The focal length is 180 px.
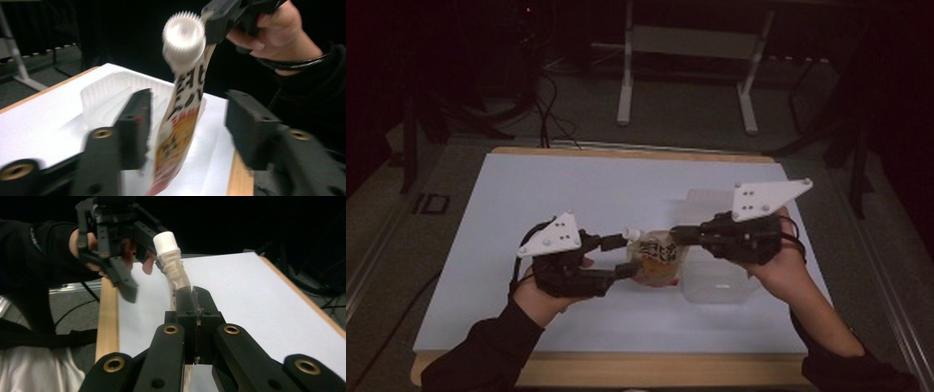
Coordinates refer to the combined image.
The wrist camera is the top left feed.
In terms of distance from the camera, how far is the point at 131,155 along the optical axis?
0.255 feet

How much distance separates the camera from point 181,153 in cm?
16.3

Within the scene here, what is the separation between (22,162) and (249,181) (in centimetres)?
36.3

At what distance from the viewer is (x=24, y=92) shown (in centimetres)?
144.4

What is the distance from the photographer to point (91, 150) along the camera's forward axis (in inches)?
2.36

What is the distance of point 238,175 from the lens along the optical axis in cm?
34.1

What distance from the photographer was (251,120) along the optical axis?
7.8cm

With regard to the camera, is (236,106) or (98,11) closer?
(236,106)

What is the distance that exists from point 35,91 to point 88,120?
1502 mm

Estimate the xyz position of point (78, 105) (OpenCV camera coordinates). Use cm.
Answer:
(-23.9, 1.9, 44.3)

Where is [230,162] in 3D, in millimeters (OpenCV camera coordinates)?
(116, 131, 357)

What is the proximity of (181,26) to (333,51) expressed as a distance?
298mm

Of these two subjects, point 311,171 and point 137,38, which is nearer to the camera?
point 311,171

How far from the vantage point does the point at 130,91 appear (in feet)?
1.396

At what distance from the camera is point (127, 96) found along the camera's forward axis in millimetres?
402

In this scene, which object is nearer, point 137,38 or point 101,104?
point 101,104

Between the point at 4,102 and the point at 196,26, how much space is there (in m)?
1.766
